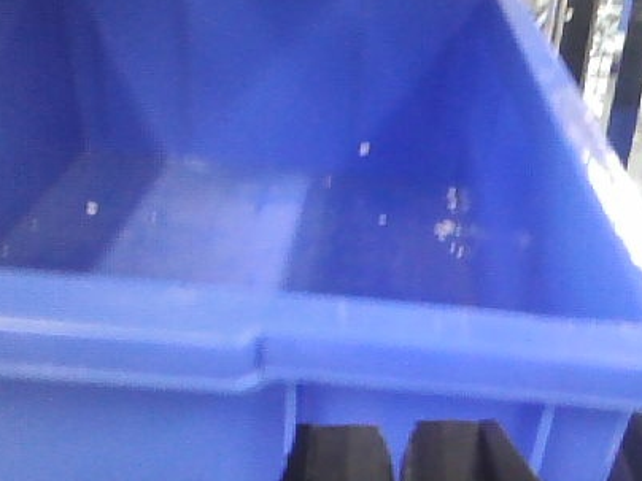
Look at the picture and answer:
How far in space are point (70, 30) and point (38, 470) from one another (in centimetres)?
45.6

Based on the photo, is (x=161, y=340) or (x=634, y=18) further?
(x=634, y=18)

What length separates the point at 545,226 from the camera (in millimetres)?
325

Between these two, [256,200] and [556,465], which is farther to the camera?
[256,200]

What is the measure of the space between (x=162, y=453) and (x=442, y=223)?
1.276ft

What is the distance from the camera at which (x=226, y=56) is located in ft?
2.020

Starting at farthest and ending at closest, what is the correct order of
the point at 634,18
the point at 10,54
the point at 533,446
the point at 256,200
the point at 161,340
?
the point at 634,18 > the point at 256,200 > the point at 10,54 > the point at 533,446 > the point at 161,340

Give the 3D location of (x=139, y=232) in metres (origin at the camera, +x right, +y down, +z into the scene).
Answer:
(-0.122, -0.005, 0.550)

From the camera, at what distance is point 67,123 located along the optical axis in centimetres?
62.3

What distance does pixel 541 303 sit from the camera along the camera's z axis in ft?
1.062

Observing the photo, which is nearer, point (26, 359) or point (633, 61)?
point (26, 359)

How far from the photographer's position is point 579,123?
0.318m

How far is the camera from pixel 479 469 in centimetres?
9.5

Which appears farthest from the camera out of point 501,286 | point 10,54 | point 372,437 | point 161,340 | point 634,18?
point 634,18

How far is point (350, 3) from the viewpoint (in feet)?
1.929

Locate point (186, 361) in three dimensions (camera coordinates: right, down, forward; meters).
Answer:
(-0.031, 0.028, 0.188)

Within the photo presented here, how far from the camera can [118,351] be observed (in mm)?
188

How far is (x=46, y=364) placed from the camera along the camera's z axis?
0.192m

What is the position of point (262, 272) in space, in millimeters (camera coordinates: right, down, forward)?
(-37, 20, 513)

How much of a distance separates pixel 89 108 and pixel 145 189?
89mm

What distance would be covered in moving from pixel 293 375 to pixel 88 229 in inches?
15.38

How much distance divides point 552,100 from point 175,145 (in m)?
0.378

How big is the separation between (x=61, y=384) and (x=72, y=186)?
41.5cm
